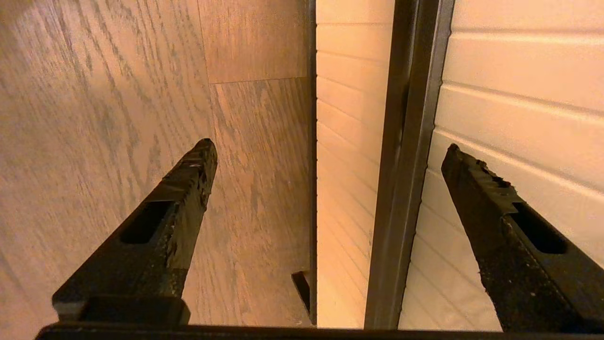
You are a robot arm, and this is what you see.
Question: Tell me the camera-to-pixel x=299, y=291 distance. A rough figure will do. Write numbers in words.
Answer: Fifty-three centimetres

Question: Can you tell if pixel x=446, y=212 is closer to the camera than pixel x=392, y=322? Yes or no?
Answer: Yes

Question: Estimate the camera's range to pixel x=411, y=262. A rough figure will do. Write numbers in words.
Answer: Eighteen centimetres

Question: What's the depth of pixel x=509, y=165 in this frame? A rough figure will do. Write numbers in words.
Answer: Eleven centimetres

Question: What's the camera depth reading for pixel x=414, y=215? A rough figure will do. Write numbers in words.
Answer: Seventeen centimetres

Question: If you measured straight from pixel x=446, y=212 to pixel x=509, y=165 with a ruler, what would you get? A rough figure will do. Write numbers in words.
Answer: Four centimetres

